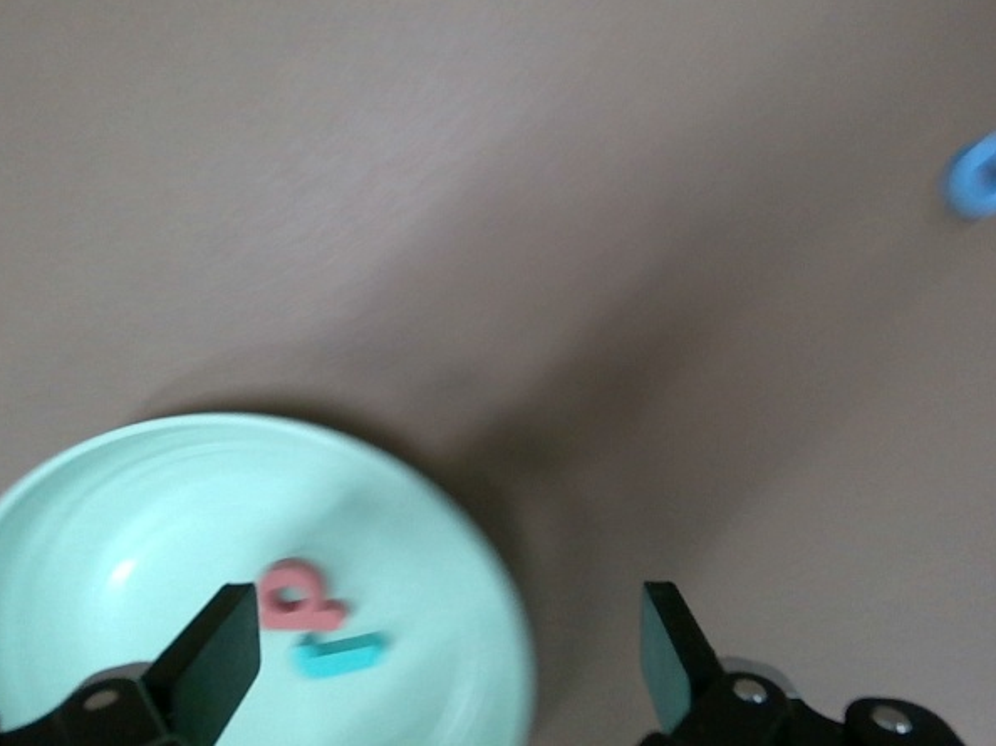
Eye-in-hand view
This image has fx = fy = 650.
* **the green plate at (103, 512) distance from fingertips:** 0.14 m
